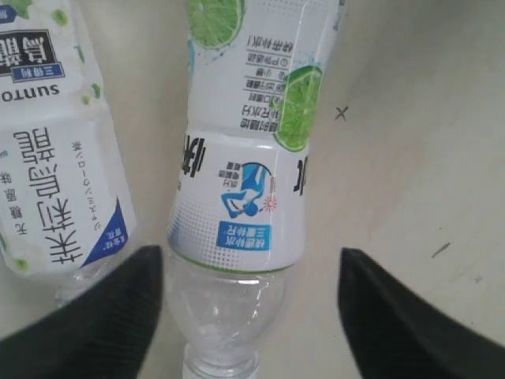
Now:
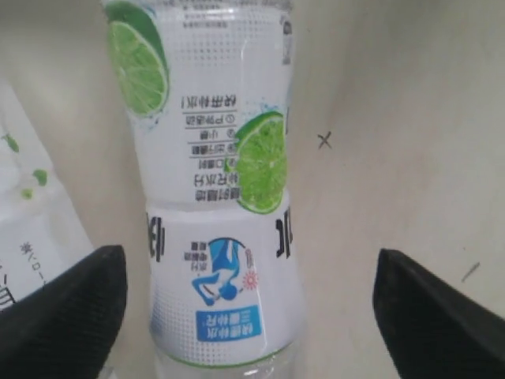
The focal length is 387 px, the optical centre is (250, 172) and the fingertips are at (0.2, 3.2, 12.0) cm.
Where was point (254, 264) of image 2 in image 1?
[275, 191]
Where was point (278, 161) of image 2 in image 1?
[310, 111]
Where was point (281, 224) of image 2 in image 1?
[301, 165]
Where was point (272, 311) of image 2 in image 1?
[280, 235]
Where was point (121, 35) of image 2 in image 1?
out of view
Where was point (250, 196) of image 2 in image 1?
[284, 133]
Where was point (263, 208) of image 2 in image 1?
[291, 146]
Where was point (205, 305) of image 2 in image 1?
[229, 216]
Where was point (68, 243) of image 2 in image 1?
[108, 153]
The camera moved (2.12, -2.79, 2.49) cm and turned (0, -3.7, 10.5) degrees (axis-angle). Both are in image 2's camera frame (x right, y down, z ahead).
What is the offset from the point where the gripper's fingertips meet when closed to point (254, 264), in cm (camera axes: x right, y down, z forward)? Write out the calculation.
Same point in image 1: (275, 191)
Lens distortion: small
Corrected for the turn = (275, 191) rotated by (0, 3.7, -10.5) degrees = (303, 184)
Disparity in y = 184 − 264 = -80 px
Pixels from centre = 184 − 172 = 12 px
Depth = (focal length × move down − pixels from centre × move ahead) ÷ disparity = (387 × (-2.79) − 12 × 2.49) ÷ (-80) = (-1079.73 − 29.88) ÷ (-80) = -1109.61 ÷ (-80) = 13.9 cm
Right of the camera = (x − centre x) × depth ÷ focal length = (254 − 250) × 13.9 ÷ 387 = 0.1 cm
Down from the camera = (y − centre y) × depth ÷ focal length = (264 − 172) × 13.9 ÷ 387 = 3.3 cm
From the fingertips = (right, down, depth) − fingertips = (0.1, 3.3, 13.9) − (0.2, 3.2, 12.0) = (-0.1, 0.1, 1.9) cm
Is that point where the fingertips would close? no
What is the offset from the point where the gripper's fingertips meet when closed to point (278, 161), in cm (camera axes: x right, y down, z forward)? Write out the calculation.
Same point in image 1: (310, 111)
Lens distortion: small
Corrected for the turn = (310, 111) rotated by (0, 3.7, -10.5) degrees = (323, 98)
Disparity in y = 98 − 161 = -63 px
Pixels from centre = 98 − 172 = -74 px
Depth = (focal length × move down − pixels from centre × move ahead) ÷ disparity = (387 × (-2.79) − (-74) × 2.49) ÷ (-63) = (-1079.73 − (-184.26)) ÷ (-63) = -895.47 ÷ (-63) = 14.2 cm
Right of the camera = (x − centre x) × depth ÷ focal length = (278 − 250) × 14.2 ÷ 387 = 1.0 cm
Down from the camera = (y − centre y) × depth ÷ focal length = (161 − 172) × 14.2 ÷ 387 = -0.4 cm
From the fingertips = (right, down, depth) − fingertips = (1.0, -0.4, 14.2) − (0.2, 3.2, 12.0) = (0.8, -3.6, 2.2) cm
Is that point where the fingertips would close? no
